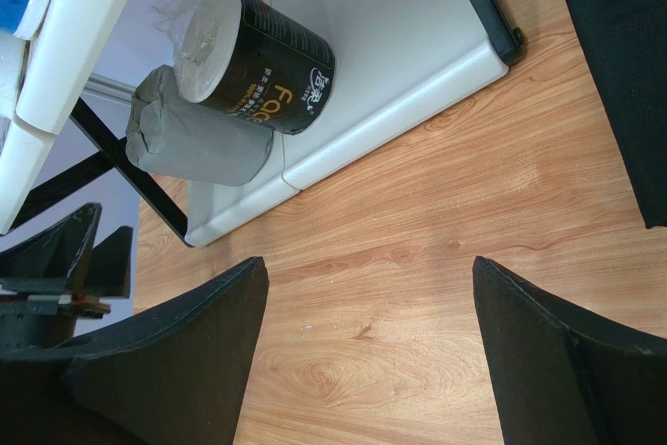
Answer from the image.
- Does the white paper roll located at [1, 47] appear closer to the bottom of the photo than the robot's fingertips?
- no
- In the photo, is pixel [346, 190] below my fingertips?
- no
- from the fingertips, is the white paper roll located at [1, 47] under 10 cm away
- no
